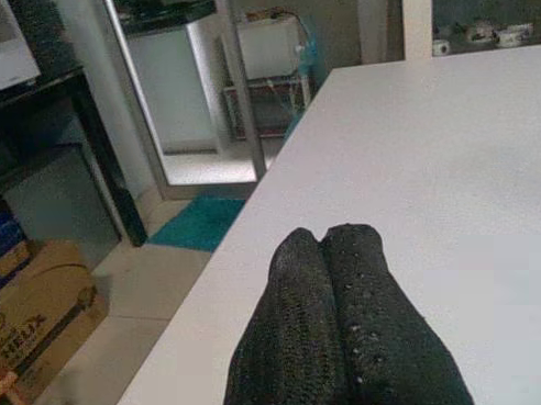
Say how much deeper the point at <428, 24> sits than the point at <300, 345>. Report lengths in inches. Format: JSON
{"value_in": 37.8}

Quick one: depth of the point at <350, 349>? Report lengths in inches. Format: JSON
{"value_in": 2.4}

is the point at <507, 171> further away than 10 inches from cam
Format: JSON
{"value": true}

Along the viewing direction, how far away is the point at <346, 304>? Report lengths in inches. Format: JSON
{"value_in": 2.7}

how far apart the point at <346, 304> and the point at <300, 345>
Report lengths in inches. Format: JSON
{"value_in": 0.5}

